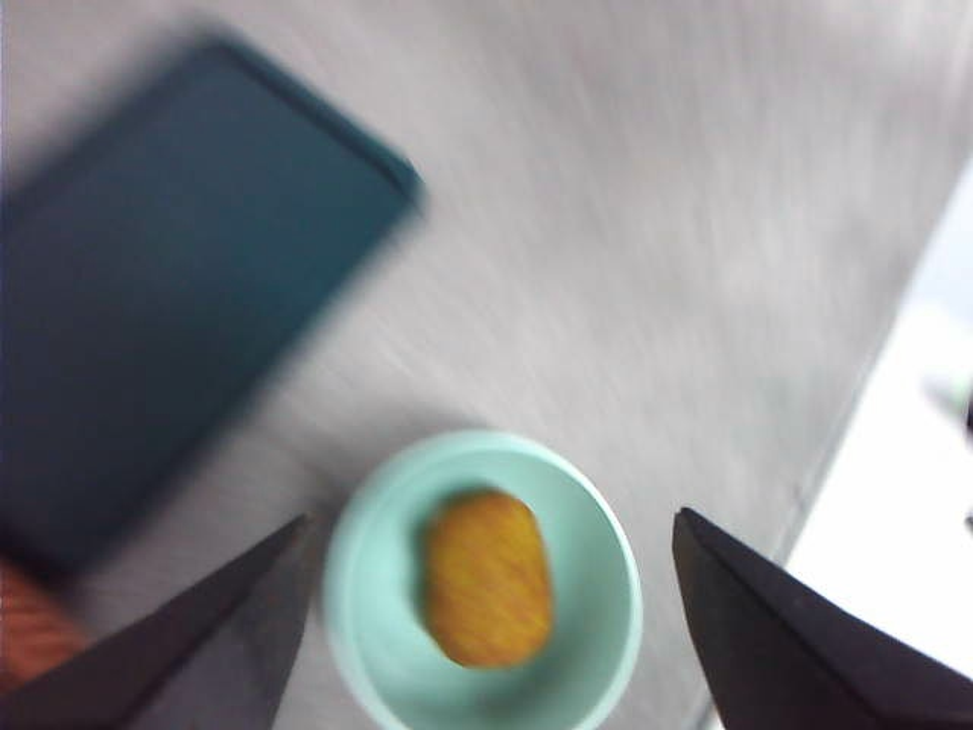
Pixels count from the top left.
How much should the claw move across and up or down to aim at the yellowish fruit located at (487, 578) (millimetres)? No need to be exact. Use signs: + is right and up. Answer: -5, -109
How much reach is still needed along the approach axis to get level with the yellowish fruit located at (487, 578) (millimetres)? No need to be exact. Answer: 128
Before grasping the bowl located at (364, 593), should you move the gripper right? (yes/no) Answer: no
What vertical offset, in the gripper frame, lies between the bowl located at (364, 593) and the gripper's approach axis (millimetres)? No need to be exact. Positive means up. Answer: -124
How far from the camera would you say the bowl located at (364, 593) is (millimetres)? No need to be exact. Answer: 296
